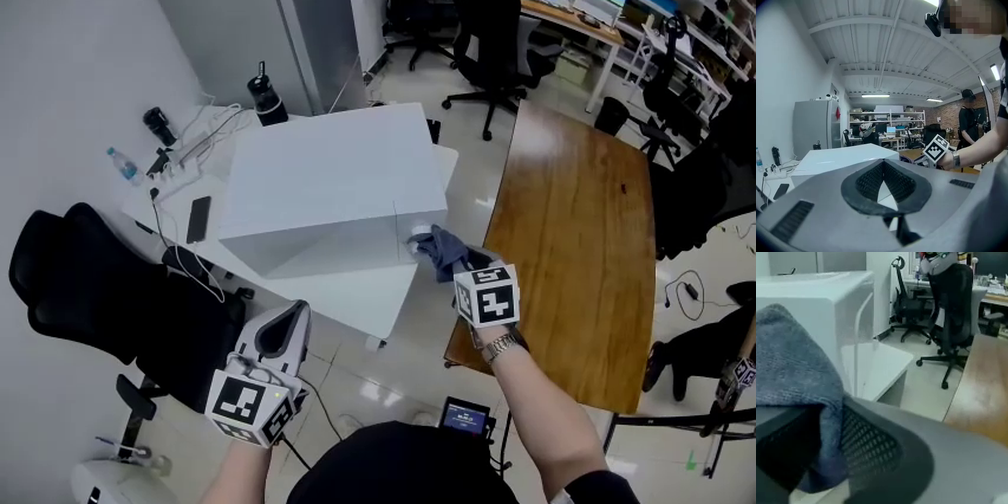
Question: Camera-to-cloth near column 782, row 367 range in metres?
Answer: Around 0.086 metres

Question: Length of the straight line joining point column 849, row 411 and the cloth near column 782, row 367 in metres?
Answer: Around 0.049 metres

Question: how about point column 849, row 411, is it farther than 0.05 metres from the camera
Answer: Yes

Question: How far is point column 976, row 410 from where the picture was taken in metres?
Answer: Around 0.416 metres

Question: Let me know the depth of point column 805, row 352. Use metres.
Answer: Around 0.092 metres

Question: Point column 914, row 295 to point column 976, row 410, how far in metres?
Answer: Around 2.433 metres

Question: Is point column 959, row 362 more in the foreground than point column 914, row 295?
Answer: Yes

Question: between point column 925, row 283 and point column 807, row 375 which is further from camera
Answer: Point column 925, row 283

